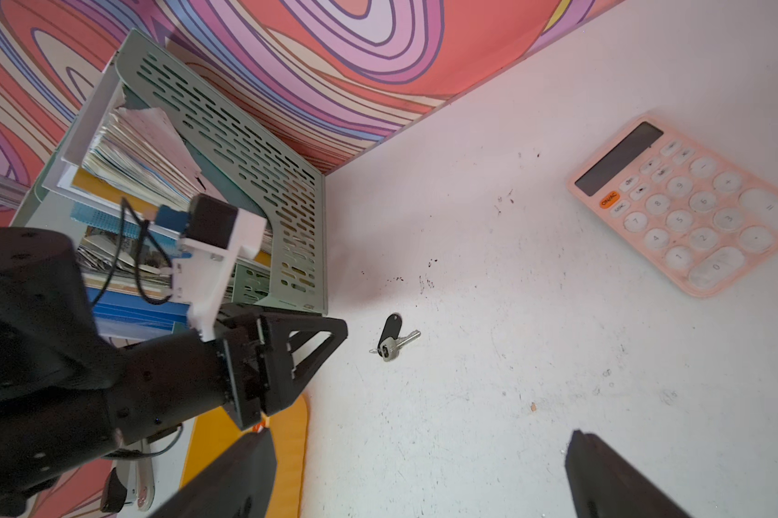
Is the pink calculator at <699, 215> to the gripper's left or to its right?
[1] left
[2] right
2
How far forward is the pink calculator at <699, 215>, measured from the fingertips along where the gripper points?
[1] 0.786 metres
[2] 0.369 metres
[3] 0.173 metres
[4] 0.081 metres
3
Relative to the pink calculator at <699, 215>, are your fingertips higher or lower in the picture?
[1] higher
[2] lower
2
